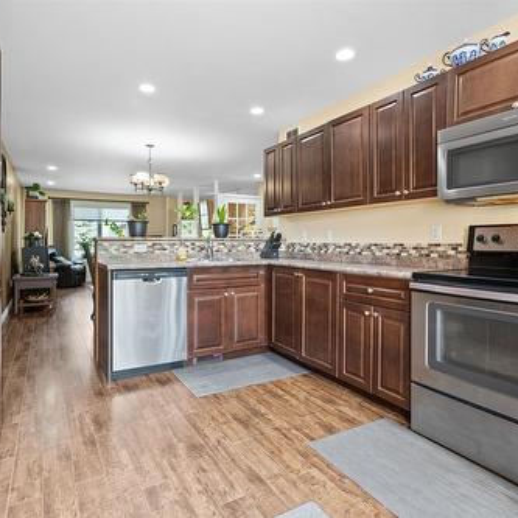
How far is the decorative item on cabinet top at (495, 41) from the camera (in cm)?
218.2
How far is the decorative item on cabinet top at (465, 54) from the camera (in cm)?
229.7
